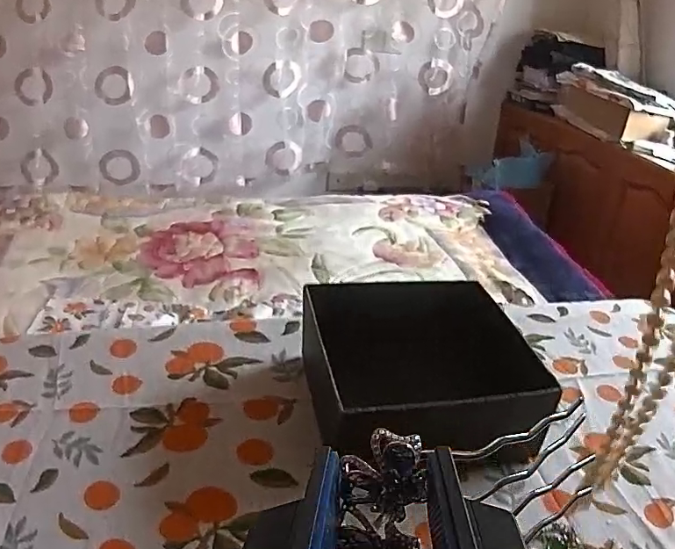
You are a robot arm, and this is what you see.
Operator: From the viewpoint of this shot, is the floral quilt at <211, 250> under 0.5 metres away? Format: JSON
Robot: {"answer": false}
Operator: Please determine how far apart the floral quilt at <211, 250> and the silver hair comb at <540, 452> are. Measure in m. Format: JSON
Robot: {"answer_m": 0.948}
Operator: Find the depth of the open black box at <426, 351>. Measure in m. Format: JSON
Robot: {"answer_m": 0.382}
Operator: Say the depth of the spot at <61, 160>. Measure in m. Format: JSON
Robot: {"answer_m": 1.904}
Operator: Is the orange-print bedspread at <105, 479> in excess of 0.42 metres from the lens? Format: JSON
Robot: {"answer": false}
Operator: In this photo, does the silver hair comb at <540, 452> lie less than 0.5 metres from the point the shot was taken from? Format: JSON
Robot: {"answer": true}
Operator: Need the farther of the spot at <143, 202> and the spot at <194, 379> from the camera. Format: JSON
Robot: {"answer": "spot at <143, 202>"}
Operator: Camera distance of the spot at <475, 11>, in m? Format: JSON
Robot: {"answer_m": 2.012}
